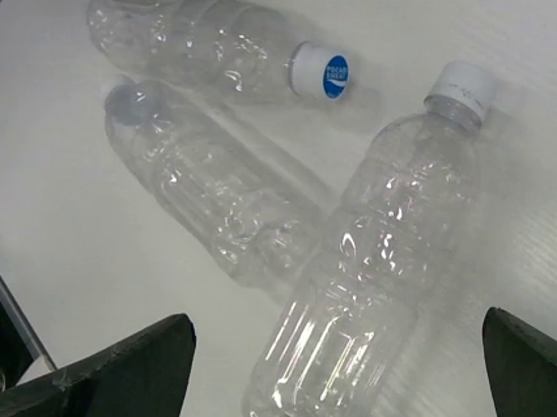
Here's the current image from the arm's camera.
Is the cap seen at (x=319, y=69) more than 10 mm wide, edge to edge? Yes.
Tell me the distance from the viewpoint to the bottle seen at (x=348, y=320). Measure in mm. 257 mm.
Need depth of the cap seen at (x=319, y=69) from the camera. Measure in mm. 292 mm.
